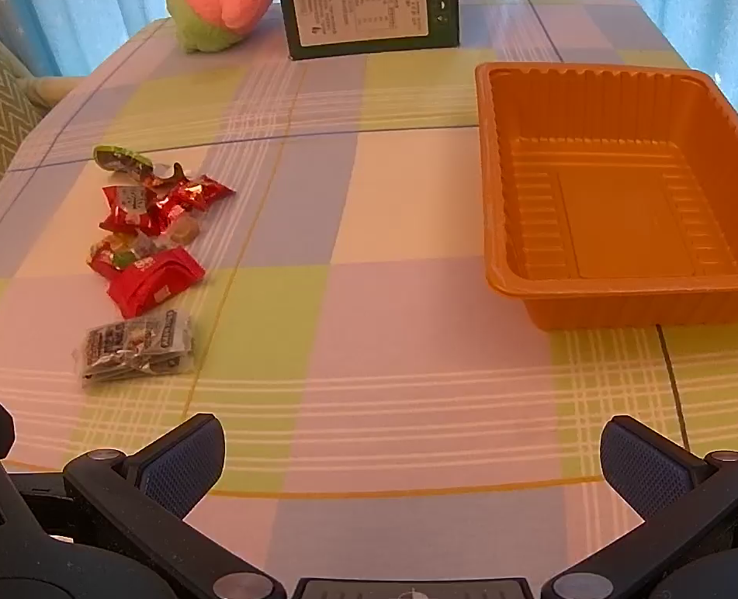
Query: camera to the point at [296, 496] distance pls
Result: 30.0 centimetres
Query: camera to the point at [415, 313] distance pls
Result: 37.7 centimetres
Query: camera to the point at [615, 460] distance pls
Result: 11.6 centimetres
Query: camera to the point at [584, 301] distance pls
Result: 30.8 centimetres
Query: camera to the point at [511, 446] distance pls
Result: 30.3 centimetres
Query: camera to the point at [9, 367] distance pls
Result: 38.7 centimetres
